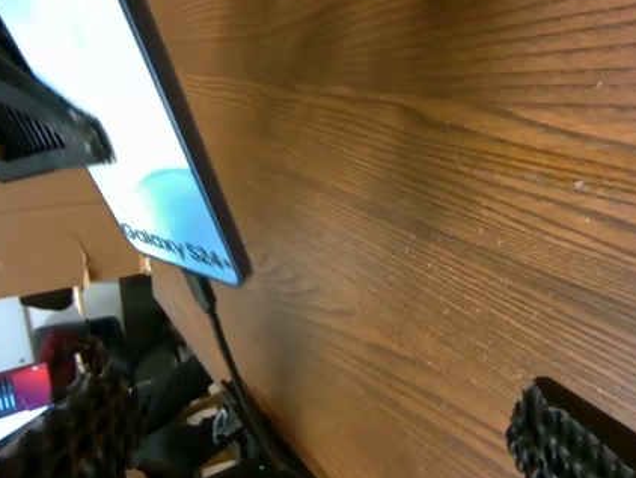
Query: Determine whether the smartphone at (67, 2) is positioned to the right of the gripper in the frame. Answer yes or no.
Result: No.
Query: Along the line the hand is pointing, how far ahead of the fingertips does the smartphone at (67, 2) lie? [mm] No need to be exact.
Result: 84 millimeters.
Query: As viewed from the wrist camera, by how much is the smartphone at (67, 2) above or below the gripper's line? [mm] No need to be exact.
Result: 70 millimeters up.
